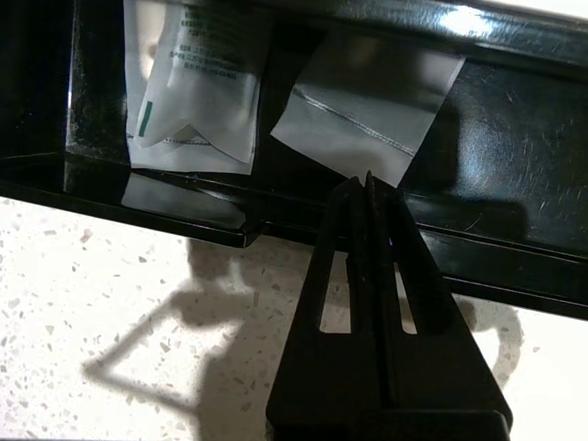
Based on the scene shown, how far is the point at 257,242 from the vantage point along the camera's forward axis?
0.559 feet

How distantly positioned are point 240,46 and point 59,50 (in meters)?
0.064

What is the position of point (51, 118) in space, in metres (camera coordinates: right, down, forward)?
(-0.082, -0.035, 0.158)

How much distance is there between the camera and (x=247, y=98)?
14.5 centimetres

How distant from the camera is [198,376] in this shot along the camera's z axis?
187 mm

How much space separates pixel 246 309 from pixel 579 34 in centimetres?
13.9

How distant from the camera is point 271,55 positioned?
14.2 centimetres

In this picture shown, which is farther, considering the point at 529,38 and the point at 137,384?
the point at 137,384

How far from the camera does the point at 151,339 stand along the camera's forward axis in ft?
0.612

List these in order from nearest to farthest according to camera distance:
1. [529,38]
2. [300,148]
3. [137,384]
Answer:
[529,38], [300,148], [137,384]

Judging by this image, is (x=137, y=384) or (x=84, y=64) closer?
(x=84, y=64)

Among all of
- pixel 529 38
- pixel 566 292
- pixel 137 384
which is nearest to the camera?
pixel 529 38

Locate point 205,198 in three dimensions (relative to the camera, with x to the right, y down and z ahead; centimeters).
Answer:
(-2.8, -0.7, 14.8)

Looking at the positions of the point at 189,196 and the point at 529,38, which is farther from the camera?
the point at 189,196

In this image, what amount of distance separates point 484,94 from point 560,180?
3.8cm

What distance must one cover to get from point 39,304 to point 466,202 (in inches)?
6.77

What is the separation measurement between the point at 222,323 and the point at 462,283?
0.318ft

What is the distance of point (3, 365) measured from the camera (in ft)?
0.659

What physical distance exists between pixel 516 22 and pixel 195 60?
9.5 centimetres

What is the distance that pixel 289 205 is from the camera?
14.8 cm

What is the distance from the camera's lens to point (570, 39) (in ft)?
0.267

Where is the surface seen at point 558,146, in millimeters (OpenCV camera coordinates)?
(85, -24, 139)

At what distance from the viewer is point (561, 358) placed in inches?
6.42
